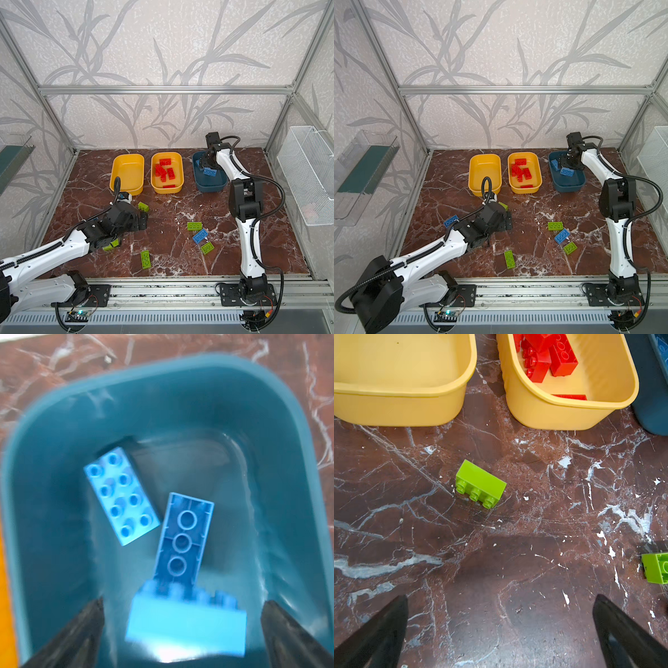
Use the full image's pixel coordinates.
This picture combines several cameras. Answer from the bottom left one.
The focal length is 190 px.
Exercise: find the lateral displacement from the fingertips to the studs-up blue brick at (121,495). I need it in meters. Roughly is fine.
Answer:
Left: 0.04 m
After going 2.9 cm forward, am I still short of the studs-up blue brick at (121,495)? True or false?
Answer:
True
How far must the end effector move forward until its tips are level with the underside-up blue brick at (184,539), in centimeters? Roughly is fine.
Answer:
5 cm
